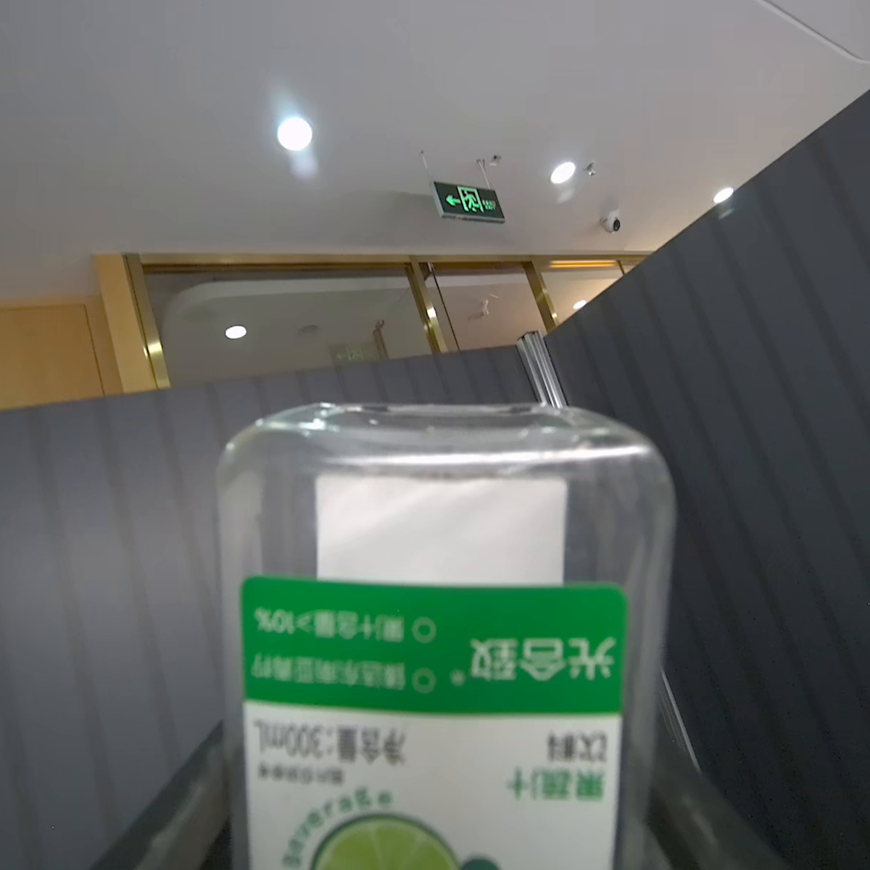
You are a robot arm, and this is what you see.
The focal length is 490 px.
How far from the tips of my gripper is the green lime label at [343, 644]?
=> Roughly 1.7 in.
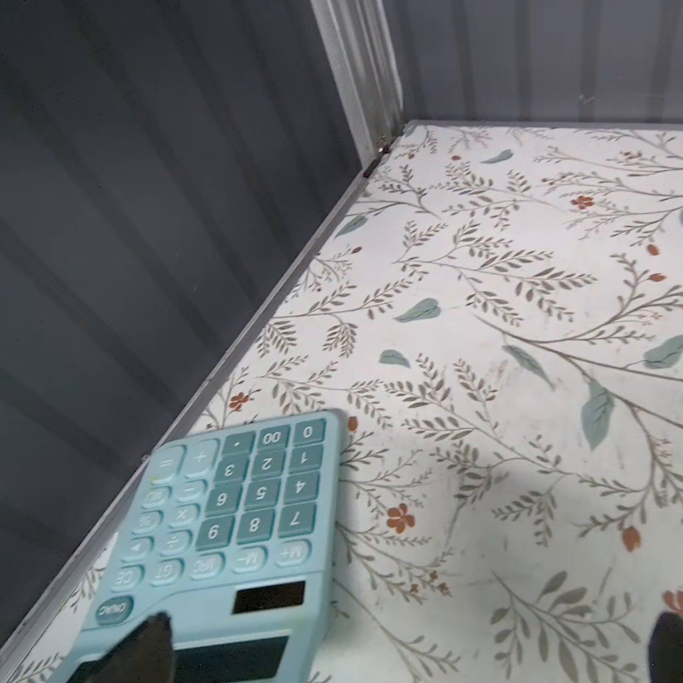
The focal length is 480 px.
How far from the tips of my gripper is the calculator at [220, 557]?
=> Roughly 6.4 in.
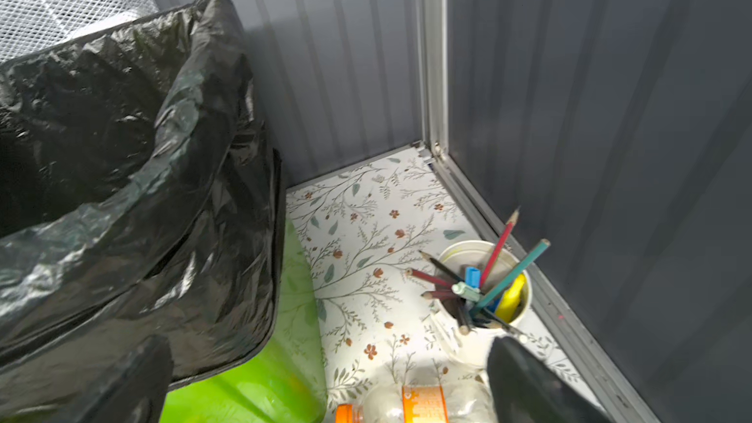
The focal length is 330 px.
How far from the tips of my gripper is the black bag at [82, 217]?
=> Roughly 3.6 in.
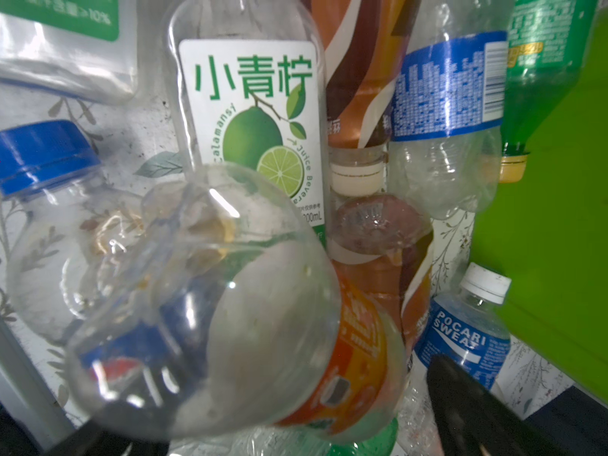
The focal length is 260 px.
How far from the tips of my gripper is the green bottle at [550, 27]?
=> Roughly 7.6 in.
